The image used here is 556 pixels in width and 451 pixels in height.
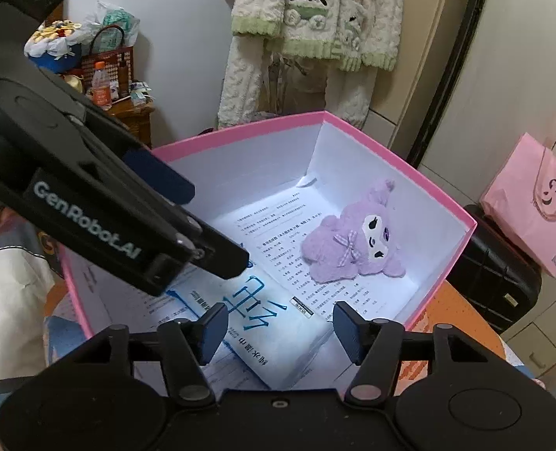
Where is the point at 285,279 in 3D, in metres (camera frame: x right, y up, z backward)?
(0.007, -0.050, -0.270)

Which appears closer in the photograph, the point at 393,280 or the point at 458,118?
the point at 393,280

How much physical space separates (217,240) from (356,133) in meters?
0.225

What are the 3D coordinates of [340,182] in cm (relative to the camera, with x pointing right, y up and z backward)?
(7.2, 5.0, -32.8)

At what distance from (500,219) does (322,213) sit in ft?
1.931

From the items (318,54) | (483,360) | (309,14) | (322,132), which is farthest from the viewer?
(318,54)

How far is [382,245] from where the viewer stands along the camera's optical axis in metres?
0.274

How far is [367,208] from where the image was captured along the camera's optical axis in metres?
0.274

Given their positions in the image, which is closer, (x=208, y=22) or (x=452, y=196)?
(x=452, y=196)

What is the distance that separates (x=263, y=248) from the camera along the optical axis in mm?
291

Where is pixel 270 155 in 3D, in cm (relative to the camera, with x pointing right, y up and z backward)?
(-0.8, 7.2, -29.5)

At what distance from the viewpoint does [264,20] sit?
58.2 cm

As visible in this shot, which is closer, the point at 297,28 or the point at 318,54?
the point at 297,28

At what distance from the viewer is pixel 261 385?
0.193 metres

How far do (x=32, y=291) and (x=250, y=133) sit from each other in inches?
22.96

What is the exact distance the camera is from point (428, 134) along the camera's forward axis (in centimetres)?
80.5

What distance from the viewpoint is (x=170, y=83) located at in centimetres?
116.4

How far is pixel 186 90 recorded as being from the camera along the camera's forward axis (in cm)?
123.5

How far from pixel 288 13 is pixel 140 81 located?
0.781 metres

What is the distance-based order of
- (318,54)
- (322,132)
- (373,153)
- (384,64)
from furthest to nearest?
(384,64) → (318,54) → (322,132) → (373,153)

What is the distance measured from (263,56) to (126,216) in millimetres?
829

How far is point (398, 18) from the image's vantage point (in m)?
0.687

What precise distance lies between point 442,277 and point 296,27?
74.2cm
